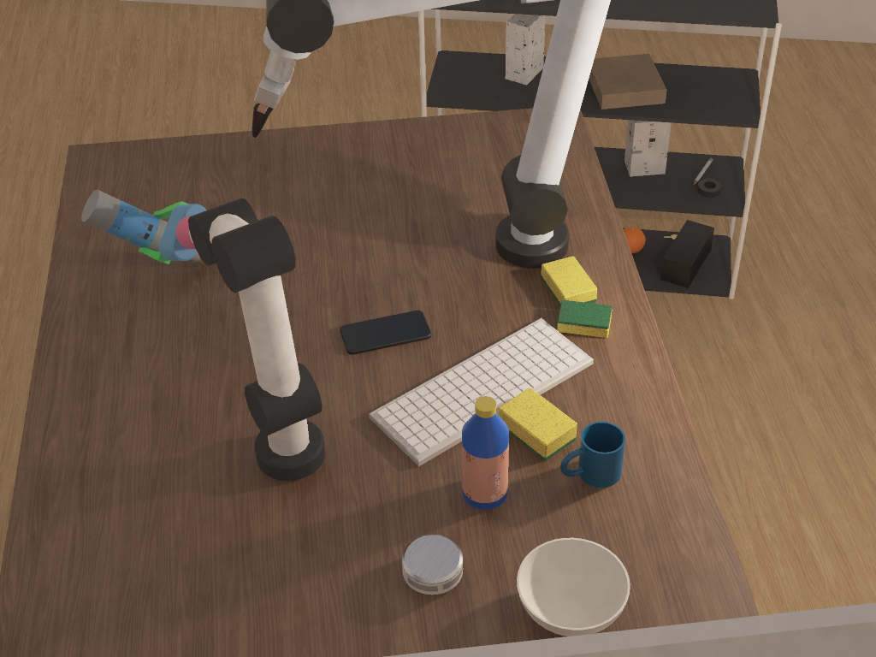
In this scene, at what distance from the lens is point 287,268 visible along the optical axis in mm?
1794

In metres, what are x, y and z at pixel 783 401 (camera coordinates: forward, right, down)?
(3.344, 0.874, 0.185)

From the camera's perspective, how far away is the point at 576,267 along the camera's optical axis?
2301mm

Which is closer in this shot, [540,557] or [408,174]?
[540,557]

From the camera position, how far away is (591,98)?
132.26 inches

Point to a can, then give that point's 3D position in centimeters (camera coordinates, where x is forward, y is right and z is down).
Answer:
(432, 565), at (182.9, -0.8, 32.8)

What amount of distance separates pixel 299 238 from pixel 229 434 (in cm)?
49.4

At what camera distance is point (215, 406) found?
211.2 centimetres

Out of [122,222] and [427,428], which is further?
[122,222]

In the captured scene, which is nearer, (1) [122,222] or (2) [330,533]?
(2) [330,533]

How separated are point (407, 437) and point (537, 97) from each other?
0.61 m

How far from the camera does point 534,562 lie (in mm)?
1824

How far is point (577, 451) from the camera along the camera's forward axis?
1937 millimetres

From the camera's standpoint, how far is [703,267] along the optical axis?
3.72m

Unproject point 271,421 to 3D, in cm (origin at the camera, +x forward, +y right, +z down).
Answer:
(190.1, -23.9, 13.4)

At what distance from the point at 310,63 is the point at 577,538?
3.07 m

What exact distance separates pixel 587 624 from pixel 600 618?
2.0cm

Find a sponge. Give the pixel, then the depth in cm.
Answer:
[584, 318], 221.0 cm

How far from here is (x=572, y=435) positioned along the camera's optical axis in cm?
202.9
